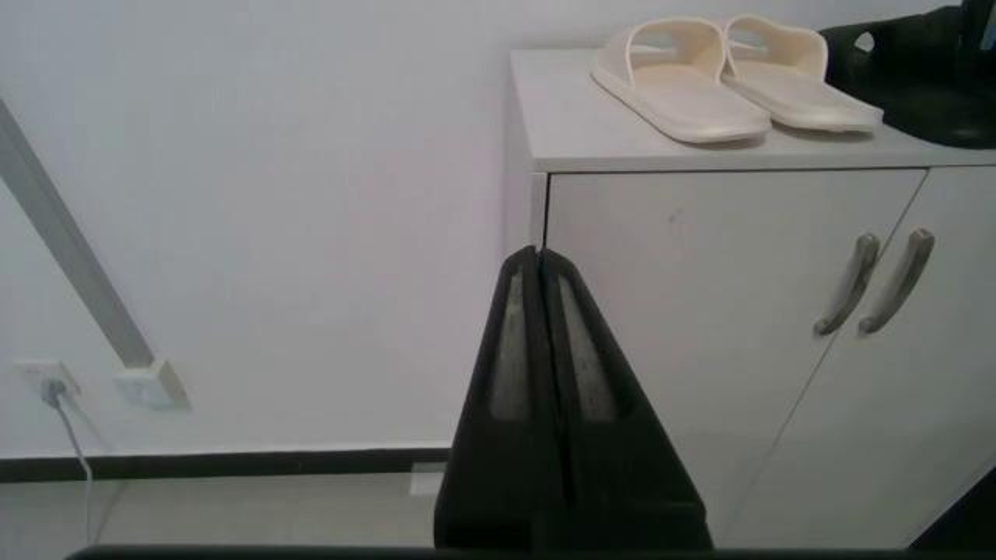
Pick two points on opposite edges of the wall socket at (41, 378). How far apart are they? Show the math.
True size ≈ 6.2 cm
Endpoints: (21, 378), (70, 378)
Apparent size = 70 − 21 = 49 px
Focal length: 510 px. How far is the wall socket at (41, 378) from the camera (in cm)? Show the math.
Depth = focal length × true size ÷ apparent size = 510 × 6.2 ÷ 49 = 64.5 cm
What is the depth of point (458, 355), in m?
0.680
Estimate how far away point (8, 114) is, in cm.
47.8
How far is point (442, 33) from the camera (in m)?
0.462
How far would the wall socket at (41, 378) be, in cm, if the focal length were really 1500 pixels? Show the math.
Depth = focal length × true size ÷ apparent size = 1500 × 6.2 ÷ 49 = 189.8 cm
